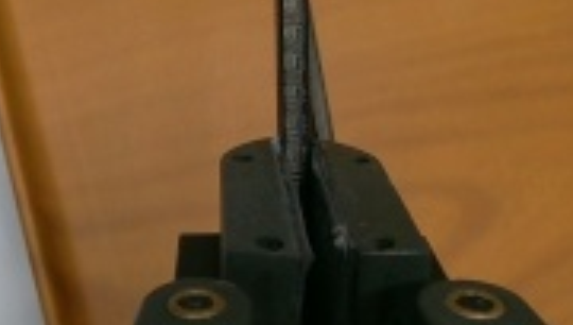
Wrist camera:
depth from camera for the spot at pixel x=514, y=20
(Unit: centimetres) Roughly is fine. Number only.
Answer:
22
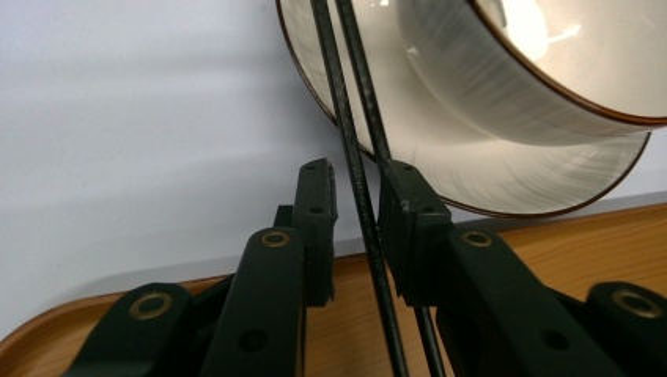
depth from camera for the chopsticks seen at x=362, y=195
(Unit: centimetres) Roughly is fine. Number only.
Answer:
9
